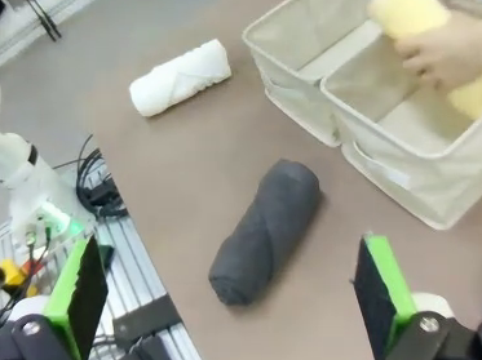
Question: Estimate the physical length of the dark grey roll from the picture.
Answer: 212 millimetres

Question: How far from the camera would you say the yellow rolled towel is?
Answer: 545 millimetres

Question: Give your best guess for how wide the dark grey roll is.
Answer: 81 millimetres

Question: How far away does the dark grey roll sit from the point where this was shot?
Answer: 578 millimetres

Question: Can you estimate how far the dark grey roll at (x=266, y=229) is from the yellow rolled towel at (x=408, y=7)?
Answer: 332 millimetres

